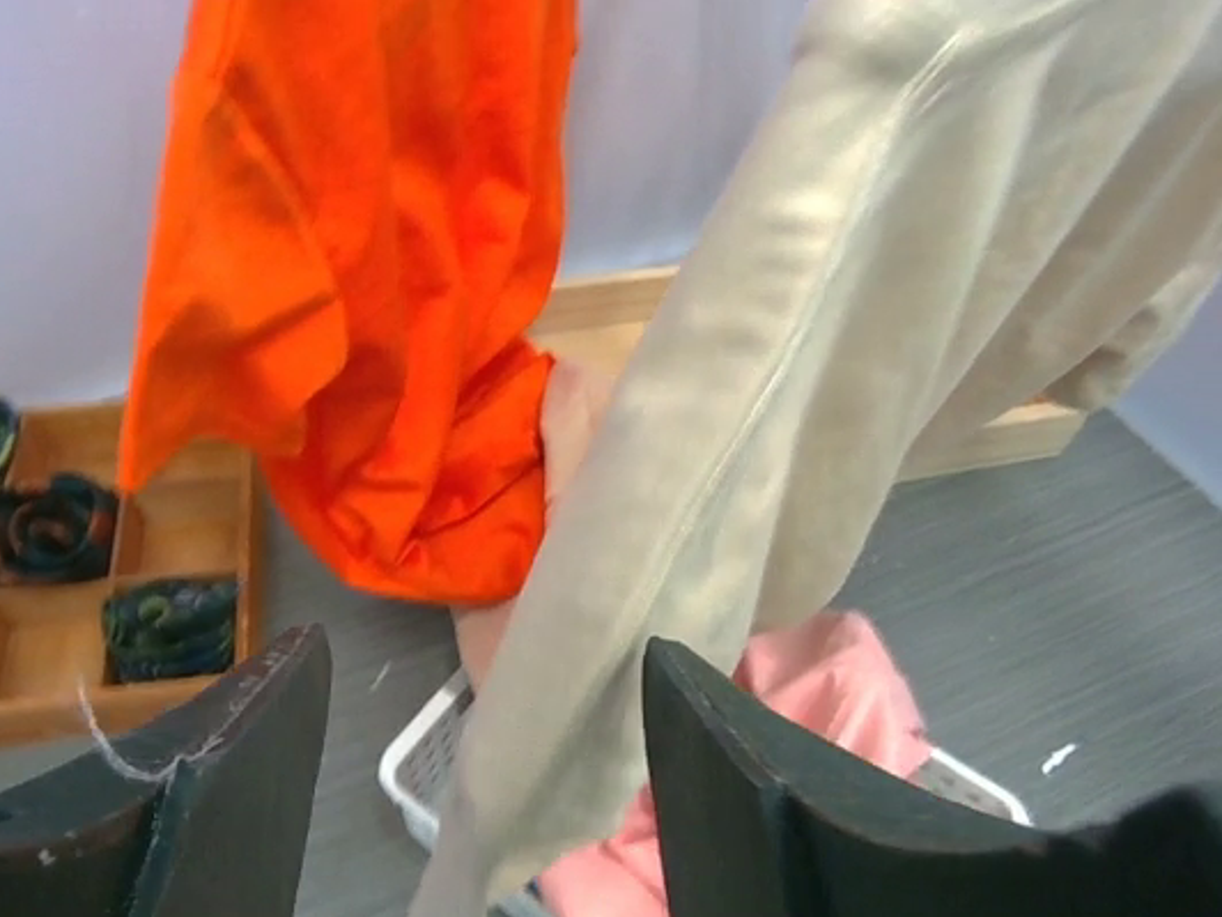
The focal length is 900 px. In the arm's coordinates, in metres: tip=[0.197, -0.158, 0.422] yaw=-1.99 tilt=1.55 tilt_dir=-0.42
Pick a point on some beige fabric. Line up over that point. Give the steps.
Beige fabric: at (968, 221)
Going straight down, the gripper lands at: (483, 684)
Error right in the image ≈ 0.095 m
Error up in the image ≈ 0.083 m
Image right, in the arm's axes = (cos(yaw), sin(yaw)) = (cos(-1.99), sin(-1.99)) = (-0.407, -0.913)
Image up, in the arm's axes = (-sin(yaw), cos(yaw)) = (0.913, -0.407)
Move = error right × image right + error up × image up = 0.095 × (-0.407, -0.913) + 0.083 × (0.913, -0.407) = (0.037, -0.121) m
Goal = tip + move = (0.197, -0.158) + (0.037, -0.121) = (0.234, -0.279) m
Length of the move = √(0.037² + (-0.121)²) = 0.127 m
Already lined up (within 0.02 m)? 0.127 ≥ 0.02, so no
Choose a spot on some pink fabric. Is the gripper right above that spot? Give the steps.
Pink fabric: at (825, 672)
Going straight down, the gripper lands at: (483, 684)
Error right in the image ≈ 0.151 m
Error up in the image ≈ 0.125 m
Image right, in the arm's axes = (cos(yaw), sin(yaw)) = (cos(-1.99), sin(-1.99)) = (-0.407, -0.913)
Image up, in the arm's axes = (-sin(yaw), cos(yaw)) = (0.913, -0.407)
Move = error right × image right + error up × image up = 0.151 × (-0.407, -0.913) + 0.125 × (0.913, -0.407) = (0.053, -0.189) m
Goal = tip + move = (0.197, -0.158) + (0.053, -0.189) = (0.250, -0.347) m
Length of the move = √(0.053² + (-0.189)²) = 0.196 m
Lined up (within 0.02 m)? 0.196 ≥ 0.02, so no
